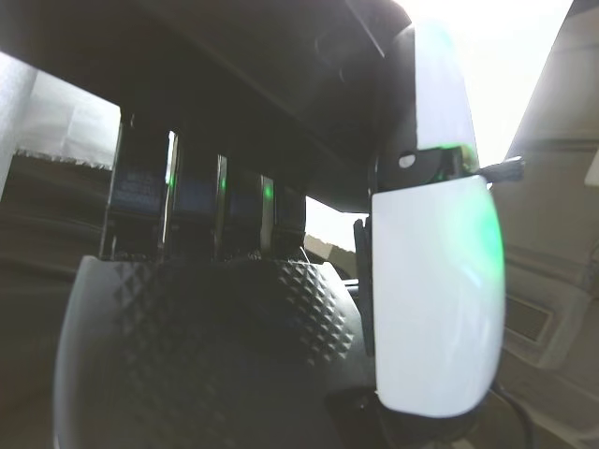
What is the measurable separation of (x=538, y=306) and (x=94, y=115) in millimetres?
1974

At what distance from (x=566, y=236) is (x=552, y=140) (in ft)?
1.725

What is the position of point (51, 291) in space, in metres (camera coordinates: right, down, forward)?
(-0.377, 0.065, 0.445)

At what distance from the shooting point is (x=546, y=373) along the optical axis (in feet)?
5.141

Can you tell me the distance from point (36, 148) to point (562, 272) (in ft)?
6.661

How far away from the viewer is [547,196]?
64.24 inches

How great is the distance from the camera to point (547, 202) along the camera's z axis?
5.354ft

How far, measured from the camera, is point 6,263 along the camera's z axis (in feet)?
1.376

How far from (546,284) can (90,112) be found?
6.487 ft

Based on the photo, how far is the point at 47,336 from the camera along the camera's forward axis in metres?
0.415

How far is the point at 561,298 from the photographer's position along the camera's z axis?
5.089 ft

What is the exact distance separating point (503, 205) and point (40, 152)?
78.83 inches

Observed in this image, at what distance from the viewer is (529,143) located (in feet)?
5.585

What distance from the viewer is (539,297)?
63.31 inches

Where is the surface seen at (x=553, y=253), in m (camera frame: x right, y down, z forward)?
(1.276, 0.037, 1.595)

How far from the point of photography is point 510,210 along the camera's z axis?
5.677 feet

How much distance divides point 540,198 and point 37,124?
2.035 m

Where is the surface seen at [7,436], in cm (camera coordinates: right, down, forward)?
(-34.3, 21.6, 33.6)
